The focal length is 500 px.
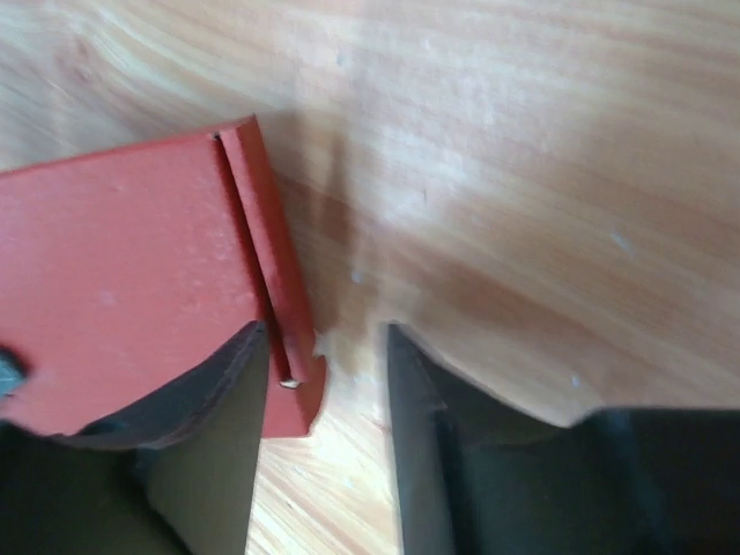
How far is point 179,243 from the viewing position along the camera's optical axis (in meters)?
0.136

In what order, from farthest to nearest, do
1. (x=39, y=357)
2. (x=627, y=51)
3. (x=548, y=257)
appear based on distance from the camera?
(x=39, y=357), (x=548, y=257), (x=627, y=51)

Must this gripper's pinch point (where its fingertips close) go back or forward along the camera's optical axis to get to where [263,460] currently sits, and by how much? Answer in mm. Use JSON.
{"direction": "forward", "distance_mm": 80}

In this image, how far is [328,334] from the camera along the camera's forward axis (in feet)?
0.576

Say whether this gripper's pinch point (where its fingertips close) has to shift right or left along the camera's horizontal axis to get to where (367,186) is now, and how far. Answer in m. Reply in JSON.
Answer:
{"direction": "right", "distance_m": 0.018}

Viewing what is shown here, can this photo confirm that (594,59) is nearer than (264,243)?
Yes

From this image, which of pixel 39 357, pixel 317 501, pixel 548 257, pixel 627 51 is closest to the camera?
pixel 627 51

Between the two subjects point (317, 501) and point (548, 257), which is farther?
point (317, 501)

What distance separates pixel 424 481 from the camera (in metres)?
0.080

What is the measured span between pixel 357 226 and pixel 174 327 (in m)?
0.065

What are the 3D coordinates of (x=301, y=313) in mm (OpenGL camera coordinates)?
(-22, -12, -157)

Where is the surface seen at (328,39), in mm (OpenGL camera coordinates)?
(-11, 65, -134)

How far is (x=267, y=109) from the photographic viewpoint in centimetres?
15.3

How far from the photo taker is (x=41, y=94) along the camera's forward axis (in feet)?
0.697

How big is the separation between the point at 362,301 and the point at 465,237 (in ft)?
0.139

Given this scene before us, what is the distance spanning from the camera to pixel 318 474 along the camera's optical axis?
20.9 centimetres

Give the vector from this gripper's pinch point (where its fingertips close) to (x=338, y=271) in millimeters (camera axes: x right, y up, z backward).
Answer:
(9, 19, -14)

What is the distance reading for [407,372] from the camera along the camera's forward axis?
104 mm

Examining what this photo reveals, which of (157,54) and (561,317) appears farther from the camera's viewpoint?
(157,54)

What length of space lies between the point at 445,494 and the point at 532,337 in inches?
3.14

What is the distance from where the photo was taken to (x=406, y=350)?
116 mm

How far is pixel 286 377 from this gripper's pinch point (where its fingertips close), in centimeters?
1.8

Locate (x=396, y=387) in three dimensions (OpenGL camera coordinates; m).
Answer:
(0.006, -0.025, -0.115)

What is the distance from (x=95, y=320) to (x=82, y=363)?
0.062 feet

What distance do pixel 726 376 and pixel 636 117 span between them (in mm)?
61

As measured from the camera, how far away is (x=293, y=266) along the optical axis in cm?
15.8
